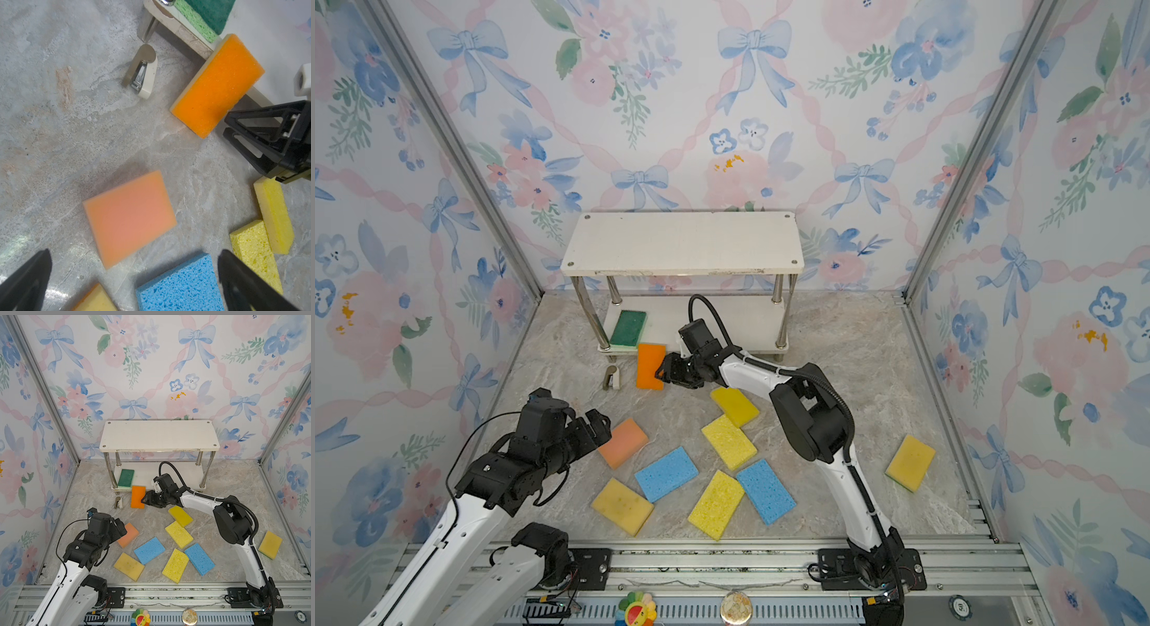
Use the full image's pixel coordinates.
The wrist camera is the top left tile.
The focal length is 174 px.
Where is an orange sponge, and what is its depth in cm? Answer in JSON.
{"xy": [216, 83], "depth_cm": 24.3}
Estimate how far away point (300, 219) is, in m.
0.38
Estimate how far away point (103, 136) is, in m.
0.23
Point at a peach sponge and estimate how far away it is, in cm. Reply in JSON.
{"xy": [129, 217], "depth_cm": 19.9}
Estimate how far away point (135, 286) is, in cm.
22.1
